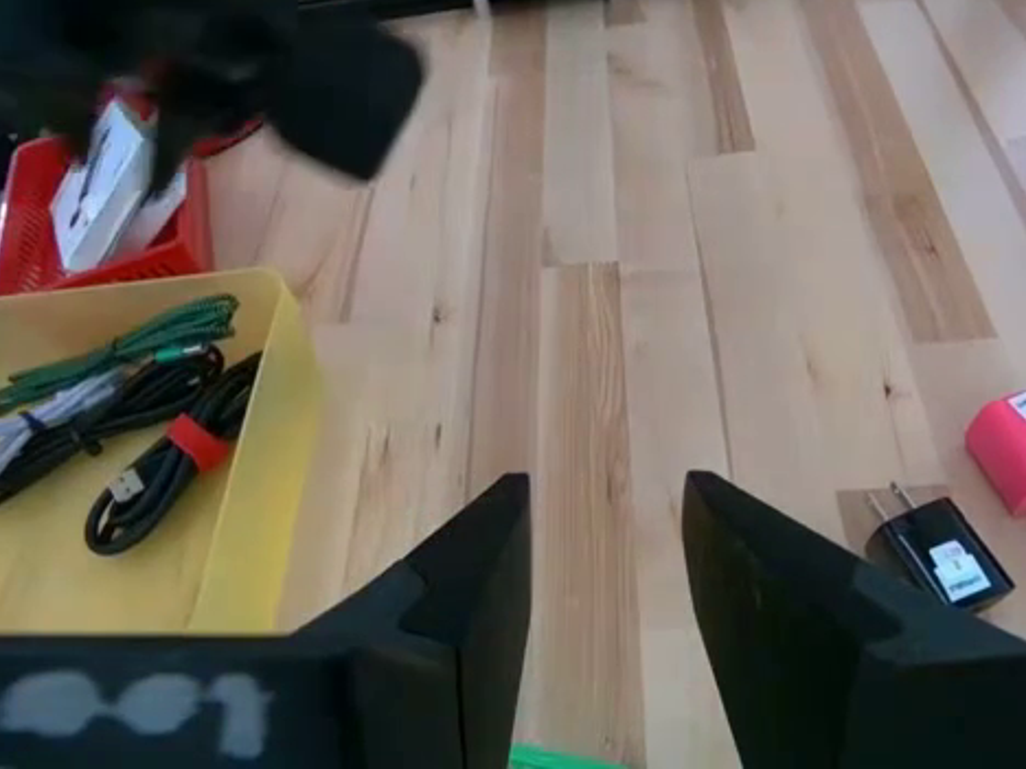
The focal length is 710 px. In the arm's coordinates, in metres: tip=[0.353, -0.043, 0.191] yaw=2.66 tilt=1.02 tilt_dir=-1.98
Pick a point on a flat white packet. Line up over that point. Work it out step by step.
Flat white packet: pixel (112, 163)
Spot straight below the gripper: (647, 756)
Gap right in the image ≈ -0.267 m
Gap up in the image ≈ 0.285 m
Image right, in the arm's axes = (cos(yaw), sin(yaw)) = (cos(2.66), sin(2.66)) = (-0.886, 0.463)
Image up, in the arm's axes = (-sin(yaw), cos(yaw)) = (-0.463, -0.886)
Move = gap right × image right + gap up × image up = -0.267 × (-0.886, 0.463) + 0.285 × (-0.463, -0.886) = (0.105, -0.376) m
New position = tip + move = (0.353, -0.043) + (0.105, -0.376) = (0.458, -0.419) m
Distance to move = √(0.105² + (-0.376)²) = 0.390 m
Lined up before the move (within 0.02 m)? 0.390 ≥ 0.02, so no
